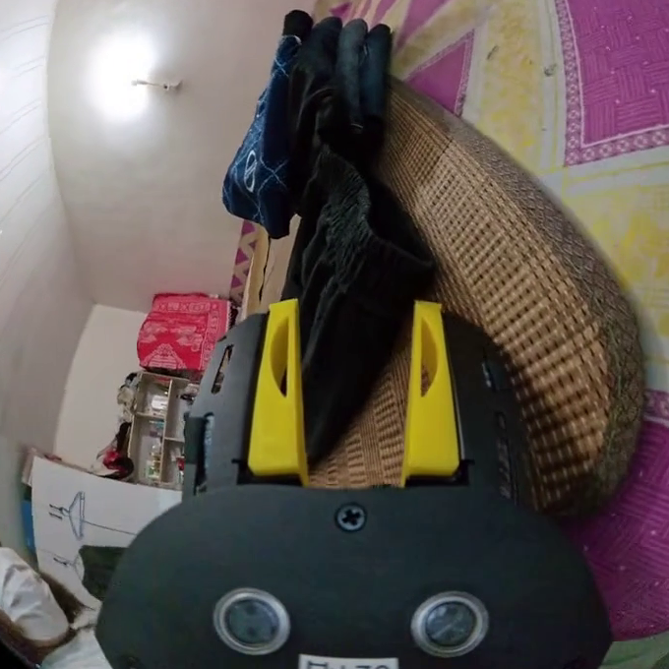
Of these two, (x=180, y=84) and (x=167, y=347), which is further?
(x=167, y=347)

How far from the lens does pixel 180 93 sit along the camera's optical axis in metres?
1.324

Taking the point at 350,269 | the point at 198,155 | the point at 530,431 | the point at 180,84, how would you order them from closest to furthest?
the point at 530,431
the point at 350,269
the point at 180,84
the point at 198,155

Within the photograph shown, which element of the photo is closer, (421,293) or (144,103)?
(421,293)

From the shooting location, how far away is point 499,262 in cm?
13.3

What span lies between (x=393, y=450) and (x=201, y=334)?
3321 mm

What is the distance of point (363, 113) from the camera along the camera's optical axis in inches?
10.21

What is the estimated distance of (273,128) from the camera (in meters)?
0.345

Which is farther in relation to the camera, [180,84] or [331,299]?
[180,84]

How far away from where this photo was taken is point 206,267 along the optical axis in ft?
9.524

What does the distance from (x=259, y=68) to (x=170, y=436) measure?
355.4 cm

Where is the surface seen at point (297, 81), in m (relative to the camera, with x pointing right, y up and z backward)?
(-0.059, 0.334, -0.273)

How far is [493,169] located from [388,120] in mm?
214

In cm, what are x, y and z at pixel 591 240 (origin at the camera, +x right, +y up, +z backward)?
(11.3, 3.8, -8.4)

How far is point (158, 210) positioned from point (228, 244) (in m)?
0.791

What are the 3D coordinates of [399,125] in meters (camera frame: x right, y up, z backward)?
(0.069, 0.231, -0.247)

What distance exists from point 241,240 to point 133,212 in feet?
3.816

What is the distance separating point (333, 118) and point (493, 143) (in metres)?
0.188

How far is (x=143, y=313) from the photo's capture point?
11.420ft

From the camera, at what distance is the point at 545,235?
0.105 metres

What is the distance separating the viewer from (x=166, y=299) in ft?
10.426

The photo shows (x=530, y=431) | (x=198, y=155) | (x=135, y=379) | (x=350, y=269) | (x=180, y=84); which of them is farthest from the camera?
(x=135, y=379)

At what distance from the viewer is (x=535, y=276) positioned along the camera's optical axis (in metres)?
0.111
